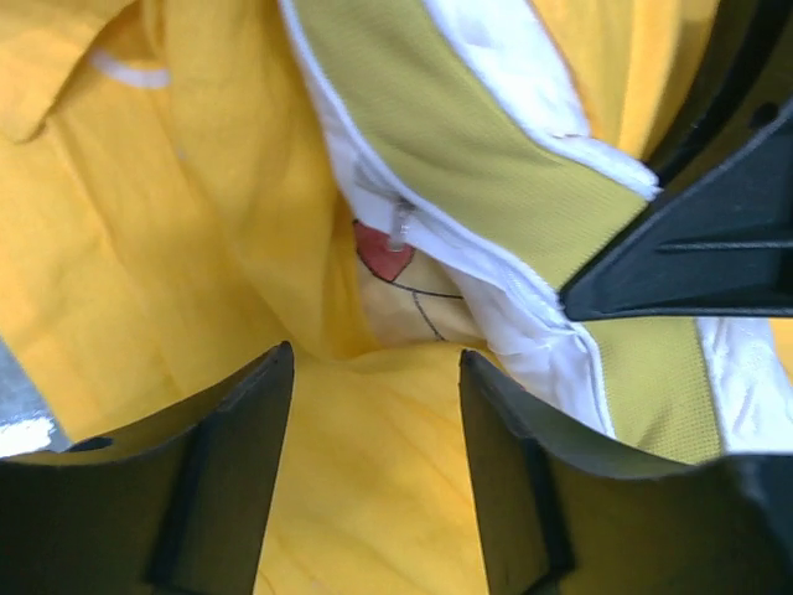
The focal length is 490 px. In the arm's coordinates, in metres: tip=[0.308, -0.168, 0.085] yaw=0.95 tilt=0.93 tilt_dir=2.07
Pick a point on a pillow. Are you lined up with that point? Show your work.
Pillow: pixel (496, 163)
Where the gripper would land, going straight down: (308, 332)
Offset right in the image ~ 0.022 m
Offset up in the image ~ 0.057 m
Image right, in the arm's axes = (cos(yaw), sin(yaw)) = (cos(0.95), sin(0.95)) = (0.582, 0.813)
Image up, in the arm's axes = (-sin(yaw), cos(yaw)) = (-0.813, 0.582)
Move = offset right * image right + offset up * image up = 0.022 * (0.582, 0.813) + 0.057 * (-0.813, 0.582) = (-0.034, 0.051) m
New position = tip + move = (0.308, -0.168) + (-0.034, 0.051) = (0.274, -0.117) m
Distance to move = sqrt((-0.034)**2 + 0.051**2) = 0.061 m
Lined up (within 0.02 m)? 0.061 >= 0.02, so no
